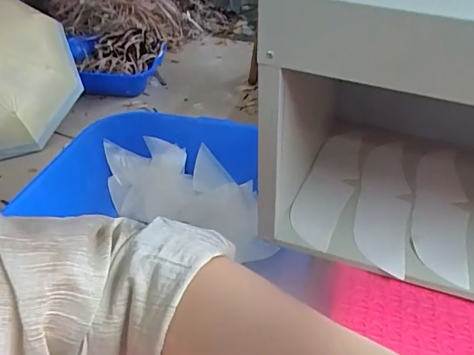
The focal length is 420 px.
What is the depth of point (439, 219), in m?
0.520
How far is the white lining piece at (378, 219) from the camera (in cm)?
53.2
